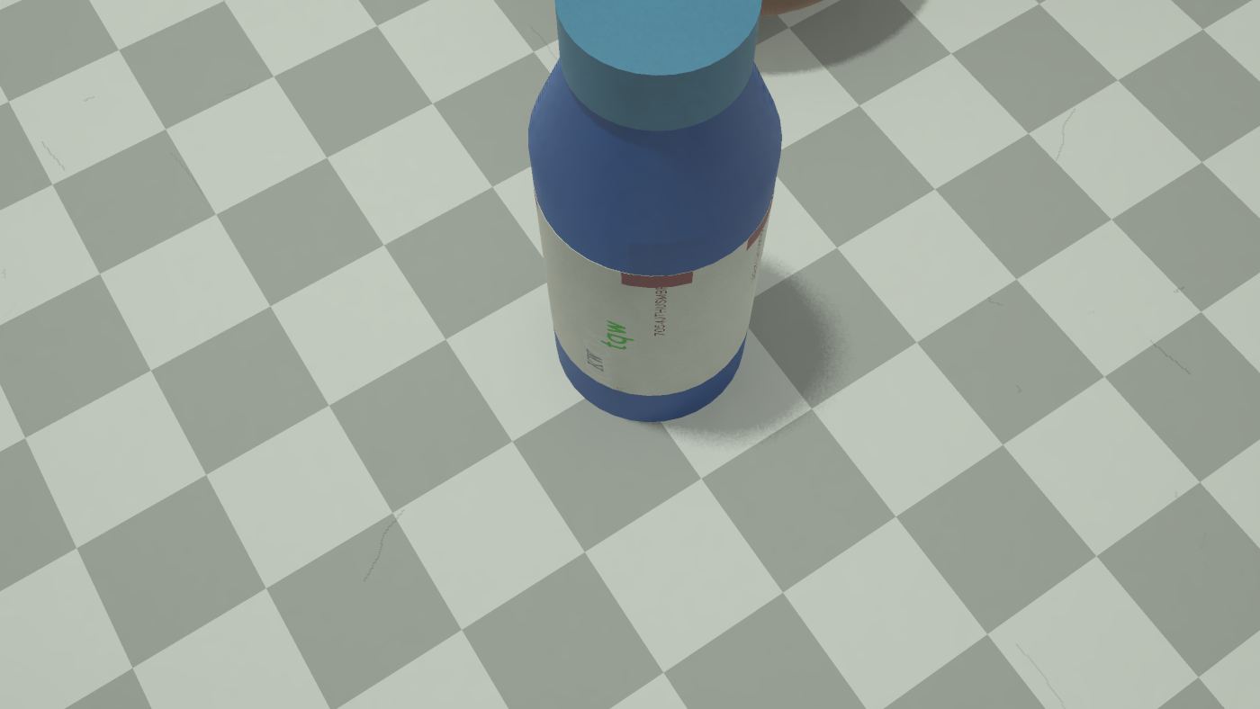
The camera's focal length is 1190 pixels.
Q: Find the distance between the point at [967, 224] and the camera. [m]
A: 0.286 meters.
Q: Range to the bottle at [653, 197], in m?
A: It's roughly 0.188 meters from the lens.
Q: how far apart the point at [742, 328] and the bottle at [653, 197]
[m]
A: Around 0.065 meters, point to point.
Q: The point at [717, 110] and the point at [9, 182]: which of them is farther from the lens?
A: The point at [9, 182] is deeper.
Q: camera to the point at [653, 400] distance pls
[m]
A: Depth: 0.254 meters.
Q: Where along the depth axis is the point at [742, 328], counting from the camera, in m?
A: 0.247 meters from the camera.
